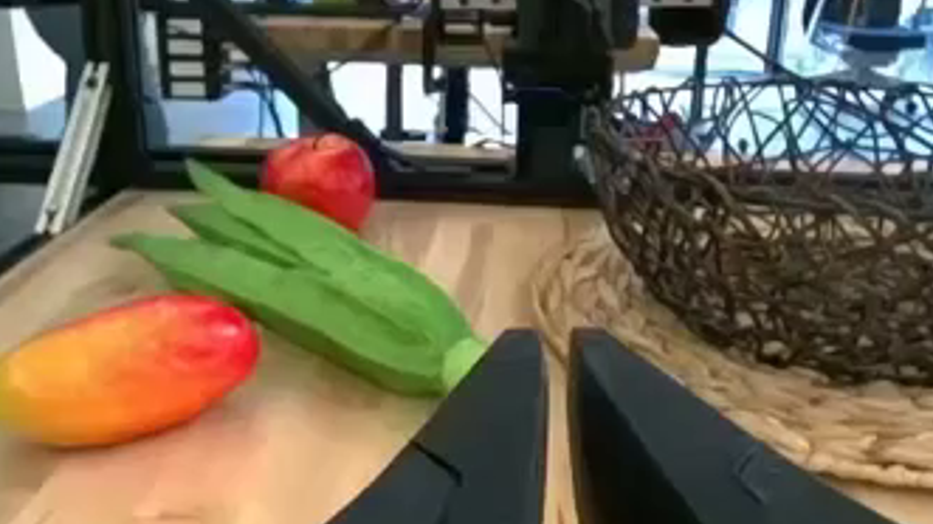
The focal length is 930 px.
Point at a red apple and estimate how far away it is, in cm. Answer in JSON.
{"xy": [314, 170], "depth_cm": 63.3}
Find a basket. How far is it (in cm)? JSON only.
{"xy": [883, 232], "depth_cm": 41.0}
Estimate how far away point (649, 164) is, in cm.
46.7
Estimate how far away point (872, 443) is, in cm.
42.6
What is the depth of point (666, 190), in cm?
46.2
